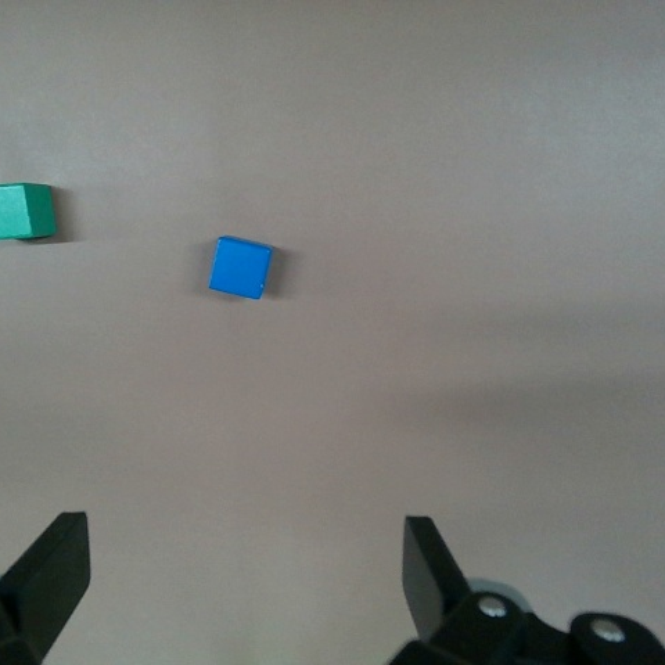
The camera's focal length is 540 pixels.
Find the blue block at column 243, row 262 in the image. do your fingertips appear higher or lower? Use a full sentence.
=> The fingertips are lower in the image.
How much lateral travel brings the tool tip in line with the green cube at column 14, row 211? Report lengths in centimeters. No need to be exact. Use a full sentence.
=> The arm's lateral step to align the jaws with the green cube at column 14, row 211 is 24 cm left.
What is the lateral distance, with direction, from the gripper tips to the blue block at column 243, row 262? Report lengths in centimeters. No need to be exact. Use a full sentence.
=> Measured left/right from the fingertips, the blue block at column 243, row 262 sits 3 cm left.
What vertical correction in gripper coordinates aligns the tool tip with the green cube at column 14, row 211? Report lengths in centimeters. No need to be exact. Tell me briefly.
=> Move 14 cm up.
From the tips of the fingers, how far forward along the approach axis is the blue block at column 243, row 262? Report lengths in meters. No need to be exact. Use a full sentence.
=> The blue block at column 243, row 262 lies ahead of the gripper tips, along the gripper axis, by 0.35 m.
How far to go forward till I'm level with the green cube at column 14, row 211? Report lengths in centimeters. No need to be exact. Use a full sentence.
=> Measured along the approach axis, the fingertips are short of the green cube at column 14, row 211 by 35 cm.
